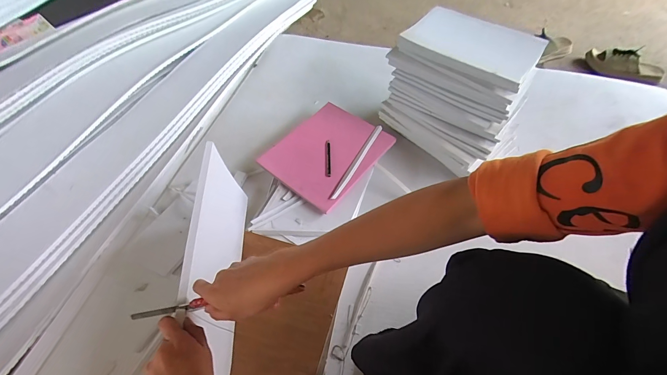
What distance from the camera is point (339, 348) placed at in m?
0.562

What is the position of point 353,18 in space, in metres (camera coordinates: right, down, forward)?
(0.088, -0.725, 1.312)

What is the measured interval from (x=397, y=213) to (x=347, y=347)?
38.0cm

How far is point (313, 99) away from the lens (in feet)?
3.193

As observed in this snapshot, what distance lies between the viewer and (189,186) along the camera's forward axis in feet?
2.374

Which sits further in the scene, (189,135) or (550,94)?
(550,94)

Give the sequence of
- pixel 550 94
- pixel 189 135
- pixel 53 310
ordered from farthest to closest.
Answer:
pixel 550 94
pixel 189 135
pixel 53 310

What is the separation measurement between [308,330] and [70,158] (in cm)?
76.0

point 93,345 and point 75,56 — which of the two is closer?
point 93,345

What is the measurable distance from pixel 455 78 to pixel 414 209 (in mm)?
462

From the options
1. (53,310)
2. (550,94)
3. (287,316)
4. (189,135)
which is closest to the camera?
(287,316)

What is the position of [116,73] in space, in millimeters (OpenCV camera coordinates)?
(-695, -363, 976)

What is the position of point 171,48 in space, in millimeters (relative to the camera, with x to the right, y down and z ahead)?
(-559, -481, 1054)

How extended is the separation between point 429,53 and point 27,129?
3.506 ft

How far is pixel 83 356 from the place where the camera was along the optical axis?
0.559 meters

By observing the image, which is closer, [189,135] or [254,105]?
[189,135]

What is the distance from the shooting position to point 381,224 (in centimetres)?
29.7

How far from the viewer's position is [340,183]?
684 mm

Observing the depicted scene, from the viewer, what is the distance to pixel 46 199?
0.737m

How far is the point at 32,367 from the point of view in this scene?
556 millimetres

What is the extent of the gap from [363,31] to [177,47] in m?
0.734

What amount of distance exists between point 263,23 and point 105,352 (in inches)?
43.78

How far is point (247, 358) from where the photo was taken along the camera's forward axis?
0.490 m
